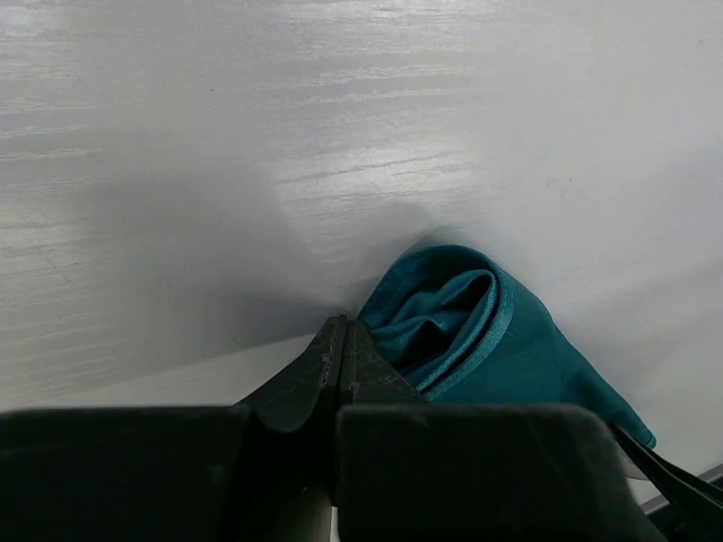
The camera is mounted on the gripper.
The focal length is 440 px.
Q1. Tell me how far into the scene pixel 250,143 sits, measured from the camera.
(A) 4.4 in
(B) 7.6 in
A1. A

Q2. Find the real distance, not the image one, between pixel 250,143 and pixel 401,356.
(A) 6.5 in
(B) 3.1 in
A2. B

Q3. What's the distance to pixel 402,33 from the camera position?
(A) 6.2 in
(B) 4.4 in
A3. B

